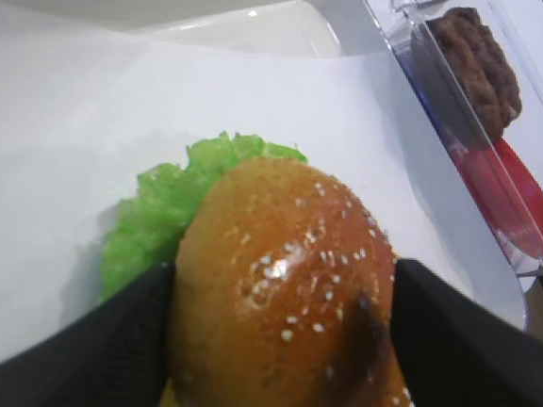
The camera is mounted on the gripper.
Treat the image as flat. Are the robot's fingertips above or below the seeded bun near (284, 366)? above
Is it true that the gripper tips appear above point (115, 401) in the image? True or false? true
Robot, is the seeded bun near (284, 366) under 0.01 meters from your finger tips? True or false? false
